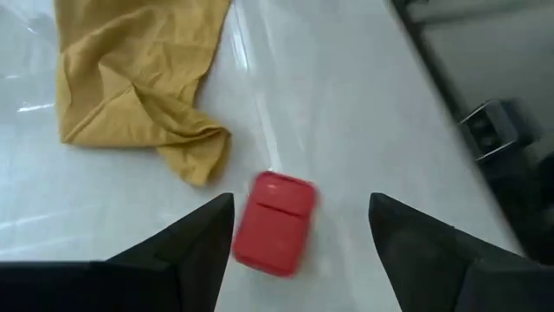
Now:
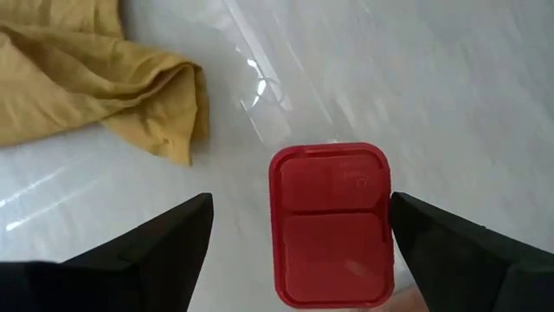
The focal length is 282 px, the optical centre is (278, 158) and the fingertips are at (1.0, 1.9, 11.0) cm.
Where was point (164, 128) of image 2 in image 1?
[196, 160]
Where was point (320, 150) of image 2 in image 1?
[283, 177]
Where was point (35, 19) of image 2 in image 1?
[146, 84]
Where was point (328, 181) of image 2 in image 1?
[282, 193]
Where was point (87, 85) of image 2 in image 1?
[164, 123]
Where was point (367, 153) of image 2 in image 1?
[308, 186]
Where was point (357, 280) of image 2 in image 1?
[279, 253]
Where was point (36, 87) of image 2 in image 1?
[135, 115]
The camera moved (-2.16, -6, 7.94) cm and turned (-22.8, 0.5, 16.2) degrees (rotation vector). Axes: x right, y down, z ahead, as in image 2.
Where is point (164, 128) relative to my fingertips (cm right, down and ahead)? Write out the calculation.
In image 1: (196, 160)
Lens distortion: small
With the camera's turn undone = (196, 160) rotated by (22.8, -0.5, -16.2) degrees = (176, 69)
Disparity in y = 69 - 128 = -59 px
Pixels from centre = 69 - 158 = -89 px
Depth = (focal length * move down - pixels from centre * move ahead) / disparity = (282 * (-6) - (-89) * 7.94) / (-59) = (-1692 - (-706.66)) / (-59) = -985.34 / (-59) = 16.7 cm
Right of the camera = (x - centre x) * depth / focal length = (164 - 278) * 16.7 / 282 = -6.8 cm
Down from the camera = (y - centre y) * depth / focal length = (128 - 158) * 16.7 / 282 = -1.8 cm
Offset = (right, down, depth) - fingertips = (-6.8, -1.8, 16.7) - (1.0, 1.9, 11.0) = (-7.8, -3.7, 5.7) cm
Between the fingers? no
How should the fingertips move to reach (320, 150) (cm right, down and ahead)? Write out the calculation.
In image 1: (283, 177)
Lens distortion: small
With the camera's turn undone = (283, 177) rotated by (22.8, -0.5, -16.2) degrees = (270, 61)
Disparity in y = 61 - 150 = -89 px
Pixels from centre = 61 - 158 = -97 px
Depth = (focal length * move down - pixels from centre * move ahead) / disparity = (282 * (-6) - (-97) * 7.94) / (-89) = (-1692 - (-770.18)) / (-89) = -921.82 / (-89) = 10.4 cm
Right of the camera = (x - centre x) * depth / focal length = (320 - 278) * 10.4 / 282 = 1.5 cm
Down from the camera = (y - centre y) * depth / focal length = (150 - 158) * 10.4 / 282 = -0.3 cm
Offset = (right, down, depth) - fingertips = (1.5, -0.3, 10.4) - (1.0, 1.9, 11.0) = (0.5, -2.2, -0.6) cm
Between the fingers? no
